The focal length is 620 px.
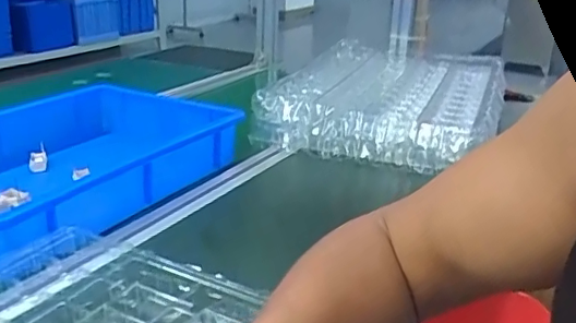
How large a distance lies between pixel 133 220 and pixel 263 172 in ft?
0.725

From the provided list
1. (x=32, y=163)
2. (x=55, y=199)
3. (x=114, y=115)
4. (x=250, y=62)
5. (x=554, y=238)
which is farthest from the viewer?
(x=250, y=62)

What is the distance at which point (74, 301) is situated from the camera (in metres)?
0.530

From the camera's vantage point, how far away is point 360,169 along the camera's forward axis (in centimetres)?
91.7

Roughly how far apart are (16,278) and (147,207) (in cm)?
20.2

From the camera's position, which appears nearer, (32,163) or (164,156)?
(164,156)

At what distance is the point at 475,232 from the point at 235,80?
1153mm

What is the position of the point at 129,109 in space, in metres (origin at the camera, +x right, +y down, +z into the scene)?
(-0.264, -0.086, 1.026)

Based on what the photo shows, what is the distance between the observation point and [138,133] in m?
1.052

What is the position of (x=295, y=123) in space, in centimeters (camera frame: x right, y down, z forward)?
(1.1, -5.7, 92.7)

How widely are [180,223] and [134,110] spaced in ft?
1.243

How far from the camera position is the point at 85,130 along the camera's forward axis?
0.994 metres

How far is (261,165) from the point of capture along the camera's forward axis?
89.8 centimetres

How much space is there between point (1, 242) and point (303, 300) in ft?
1.196

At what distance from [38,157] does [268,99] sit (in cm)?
34.3

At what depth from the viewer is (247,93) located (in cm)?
144.3

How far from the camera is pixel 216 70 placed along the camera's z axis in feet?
4.708

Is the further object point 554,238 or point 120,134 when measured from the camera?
point 120,134

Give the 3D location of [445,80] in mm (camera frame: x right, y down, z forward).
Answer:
(300, -154, 1172)

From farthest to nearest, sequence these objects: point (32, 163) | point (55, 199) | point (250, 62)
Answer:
1. point (250, 62)
2. point (32, 163)
3. point (55, 199)

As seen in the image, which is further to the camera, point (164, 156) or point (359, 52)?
point (359, 52)

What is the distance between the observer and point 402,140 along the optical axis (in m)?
0.883

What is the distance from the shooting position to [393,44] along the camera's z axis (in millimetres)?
1346
